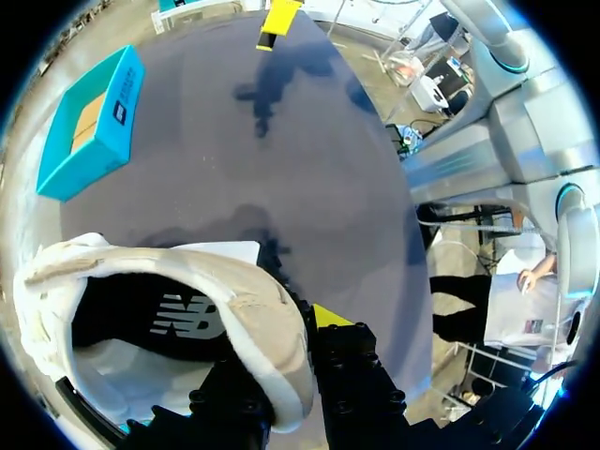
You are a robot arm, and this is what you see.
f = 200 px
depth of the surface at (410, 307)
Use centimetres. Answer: 43.4 centimetres.
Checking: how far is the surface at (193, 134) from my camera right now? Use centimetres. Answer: 35.1 centimetres.
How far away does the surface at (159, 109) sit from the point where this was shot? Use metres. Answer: 0.333 metres.
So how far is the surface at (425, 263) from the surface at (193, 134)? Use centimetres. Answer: 65.0 centimetres.
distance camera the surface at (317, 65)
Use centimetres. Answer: 42.8 centimetres.
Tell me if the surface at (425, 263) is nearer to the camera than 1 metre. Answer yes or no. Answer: Yes.
